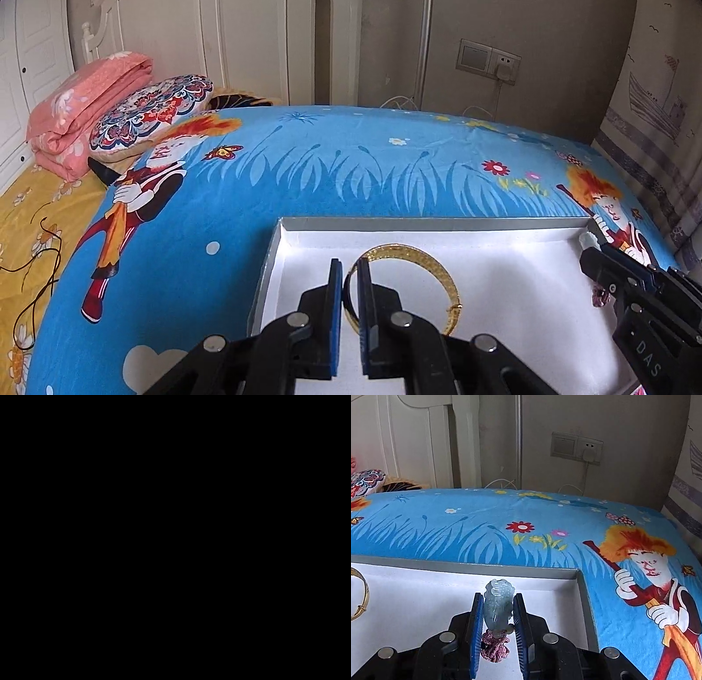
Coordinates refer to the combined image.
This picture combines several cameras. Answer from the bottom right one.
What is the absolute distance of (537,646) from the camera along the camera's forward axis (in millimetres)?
71

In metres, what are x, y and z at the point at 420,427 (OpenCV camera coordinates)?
(-0.416, -0.471, 0.651)

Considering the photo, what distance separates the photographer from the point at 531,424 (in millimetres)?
624

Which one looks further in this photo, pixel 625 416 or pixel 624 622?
pixel 625 416

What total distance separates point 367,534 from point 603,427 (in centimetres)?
72.1

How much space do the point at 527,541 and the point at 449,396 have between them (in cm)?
65.3

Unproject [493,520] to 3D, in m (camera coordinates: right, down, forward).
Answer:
(-0.052, -0.026, 0.314)

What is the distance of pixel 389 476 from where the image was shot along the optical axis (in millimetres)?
818

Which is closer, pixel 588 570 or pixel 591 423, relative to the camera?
pixel 588 570

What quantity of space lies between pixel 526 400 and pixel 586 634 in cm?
70.1

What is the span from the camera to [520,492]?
0.406 metres

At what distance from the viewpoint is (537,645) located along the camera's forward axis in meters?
0.072

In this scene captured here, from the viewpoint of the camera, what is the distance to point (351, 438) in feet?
2.388

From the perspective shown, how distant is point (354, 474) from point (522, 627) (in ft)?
3.155

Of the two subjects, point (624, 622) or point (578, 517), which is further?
point (578, 517)

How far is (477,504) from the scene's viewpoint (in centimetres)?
35.6

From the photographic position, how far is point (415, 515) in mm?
317
